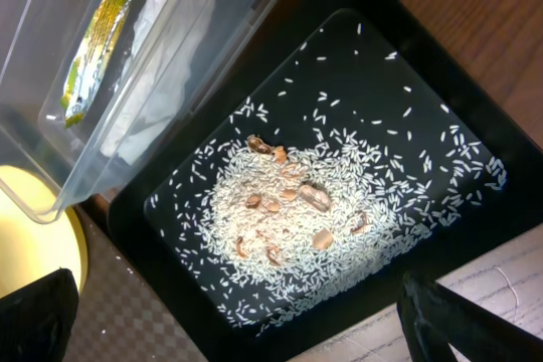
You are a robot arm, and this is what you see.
Which direction, left or right, would a camera pan that heads toward the black tray located at column 494, row 222?
(1) left (2) right
Answer: (2)
To set a sponge in the same half of the image as the part of the yellow plate located at column 18, row 249, should the robot put it in the left or right half?
(1) left (2) right
Answer: (1)
